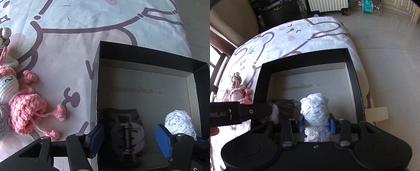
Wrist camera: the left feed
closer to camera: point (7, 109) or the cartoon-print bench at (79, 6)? Point (7, 109)
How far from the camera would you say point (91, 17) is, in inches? 12.0 inches
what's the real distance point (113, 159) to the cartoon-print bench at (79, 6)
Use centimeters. 30.1 centimeters
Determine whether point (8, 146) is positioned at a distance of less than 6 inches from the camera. No
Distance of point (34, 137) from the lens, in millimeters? 210 millimeters
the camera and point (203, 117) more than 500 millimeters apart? No
